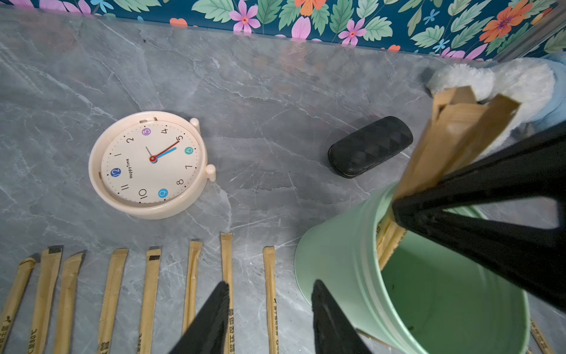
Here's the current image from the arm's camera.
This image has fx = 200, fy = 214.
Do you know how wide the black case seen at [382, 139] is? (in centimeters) 6 cm
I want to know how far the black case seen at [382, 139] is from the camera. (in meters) 0.31 m
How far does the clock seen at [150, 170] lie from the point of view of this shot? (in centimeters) 23 cm
